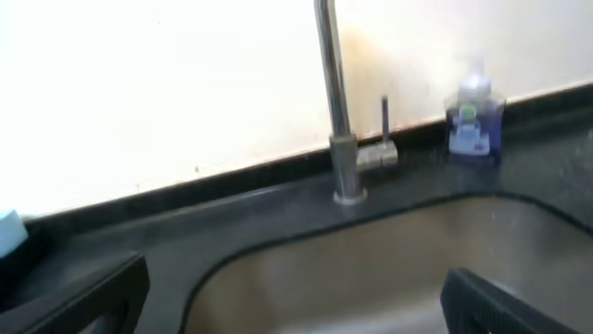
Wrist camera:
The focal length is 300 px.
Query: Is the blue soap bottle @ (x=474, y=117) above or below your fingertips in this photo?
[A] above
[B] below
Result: A
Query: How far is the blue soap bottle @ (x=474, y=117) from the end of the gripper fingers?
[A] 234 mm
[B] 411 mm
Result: B
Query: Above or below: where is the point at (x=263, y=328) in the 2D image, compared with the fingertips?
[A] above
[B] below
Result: B
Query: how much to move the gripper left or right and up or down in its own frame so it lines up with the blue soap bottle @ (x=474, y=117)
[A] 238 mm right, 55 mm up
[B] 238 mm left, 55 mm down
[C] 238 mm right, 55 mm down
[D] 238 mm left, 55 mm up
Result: C
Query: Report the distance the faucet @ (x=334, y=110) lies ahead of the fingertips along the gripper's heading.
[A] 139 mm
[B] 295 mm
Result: B
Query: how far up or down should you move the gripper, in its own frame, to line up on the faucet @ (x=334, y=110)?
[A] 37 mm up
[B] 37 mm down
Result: B
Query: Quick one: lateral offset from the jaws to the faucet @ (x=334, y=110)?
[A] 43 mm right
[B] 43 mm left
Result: A
